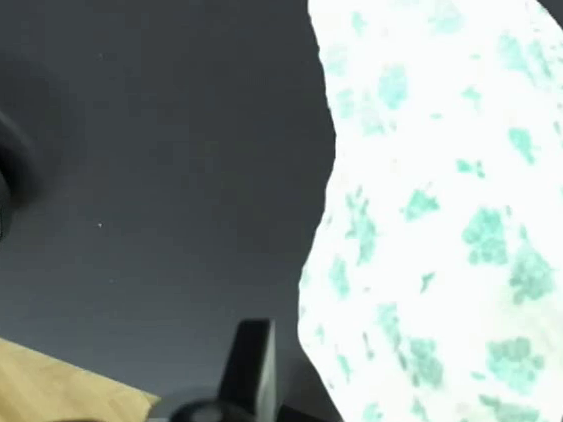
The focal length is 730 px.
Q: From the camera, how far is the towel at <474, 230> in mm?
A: 179
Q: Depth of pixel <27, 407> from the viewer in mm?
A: 1674
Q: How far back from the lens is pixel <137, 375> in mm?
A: 540
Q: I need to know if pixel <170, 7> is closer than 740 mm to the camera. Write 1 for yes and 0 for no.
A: 1
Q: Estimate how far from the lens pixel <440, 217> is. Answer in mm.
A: 185
